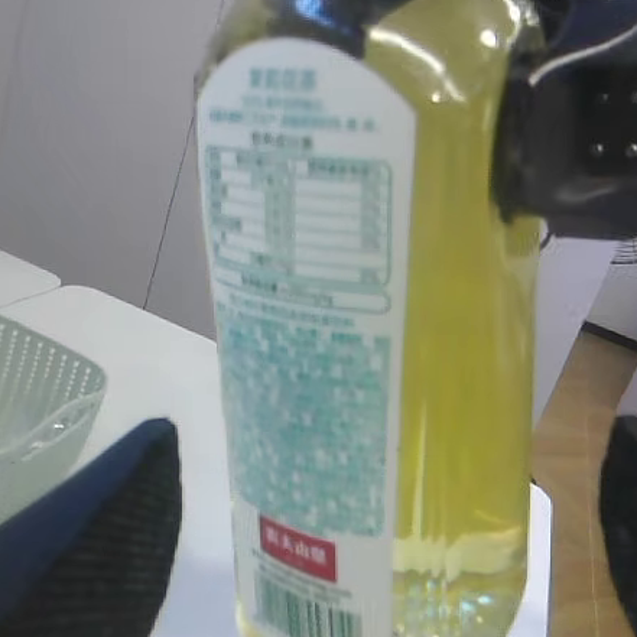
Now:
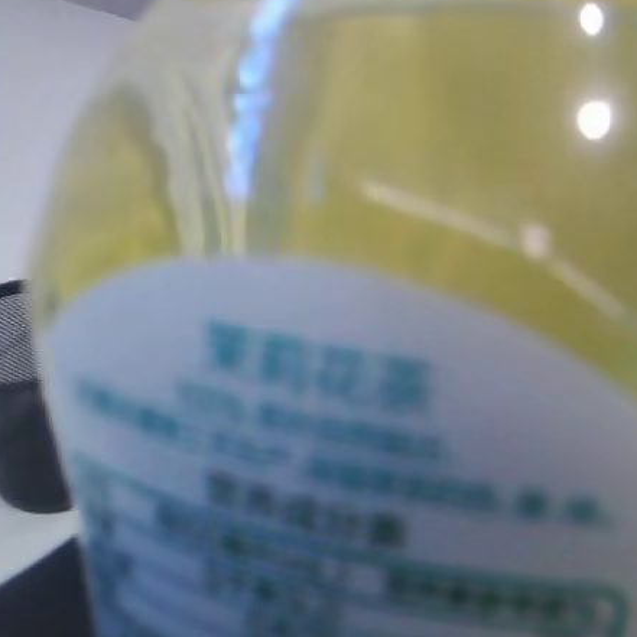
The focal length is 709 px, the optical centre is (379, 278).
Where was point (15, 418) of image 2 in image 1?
out of view
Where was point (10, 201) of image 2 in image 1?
out of view
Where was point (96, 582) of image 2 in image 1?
on the gripper
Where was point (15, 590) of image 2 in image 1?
on the gripper
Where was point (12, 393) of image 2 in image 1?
out of view
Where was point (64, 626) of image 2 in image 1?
on the gripper
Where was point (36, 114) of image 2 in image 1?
out of view
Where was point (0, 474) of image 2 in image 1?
out of view
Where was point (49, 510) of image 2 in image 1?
out of view
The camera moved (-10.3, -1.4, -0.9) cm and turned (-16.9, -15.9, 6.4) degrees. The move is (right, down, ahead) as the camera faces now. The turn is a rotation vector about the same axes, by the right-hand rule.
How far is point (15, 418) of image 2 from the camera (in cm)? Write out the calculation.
Match in image 1: out of view, so can't triangulate
Depth ≈ 35.6 cm
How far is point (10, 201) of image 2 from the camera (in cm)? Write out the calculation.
Match in image 1: out of view, so can't triangulate
Depth ≈ 61.7 cm
